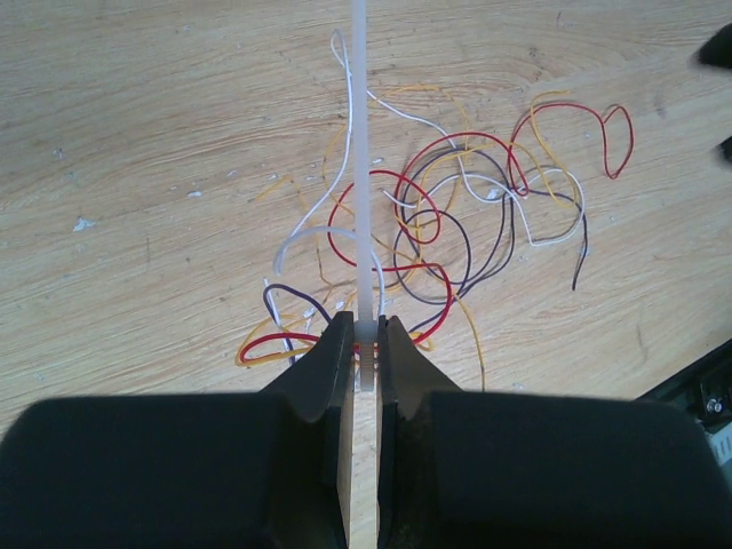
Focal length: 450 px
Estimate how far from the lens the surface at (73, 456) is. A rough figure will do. Approximately 3 cm
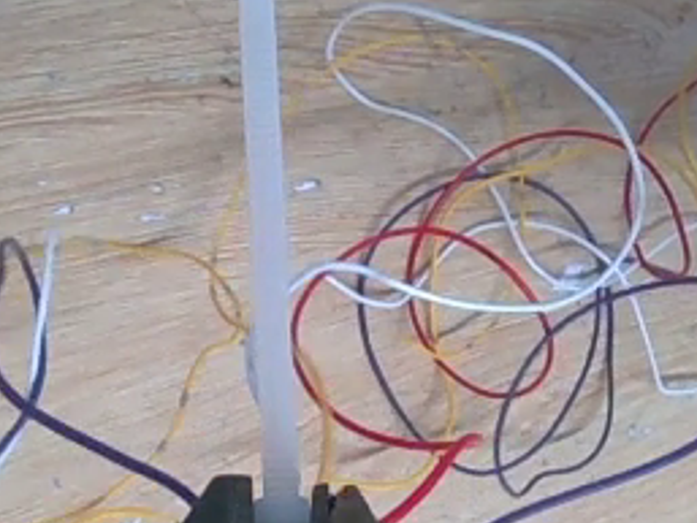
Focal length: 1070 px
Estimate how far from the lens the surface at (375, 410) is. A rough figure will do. Approximately 35 cm
